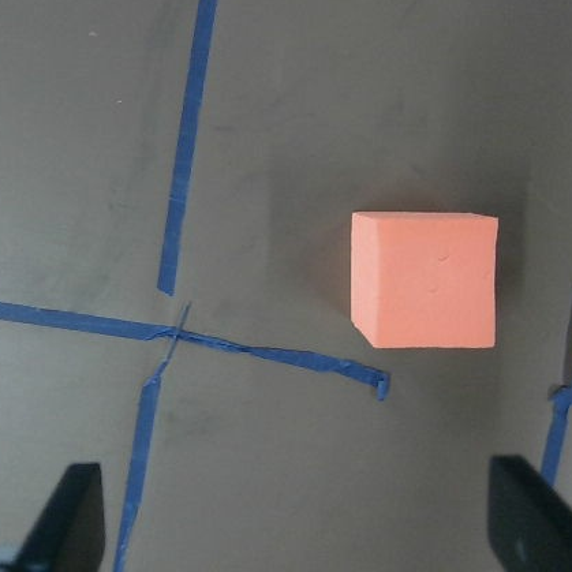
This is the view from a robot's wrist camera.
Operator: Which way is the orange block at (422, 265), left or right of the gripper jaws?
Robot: right
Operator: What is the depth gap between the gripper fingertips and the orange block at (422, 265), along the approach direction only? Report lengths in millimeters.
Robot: 143
